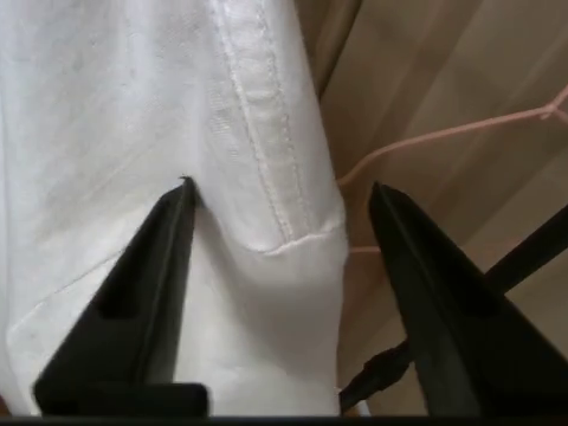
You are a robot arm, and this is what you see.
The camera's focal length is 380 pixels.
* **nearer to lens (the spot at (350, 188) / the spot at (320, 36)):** spot at (320, 36)
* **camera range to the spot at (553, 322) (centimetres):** 70.4
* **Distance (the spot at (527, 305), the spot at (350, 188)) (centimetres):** 39.0
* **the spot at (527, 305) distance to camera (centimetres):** 70.6
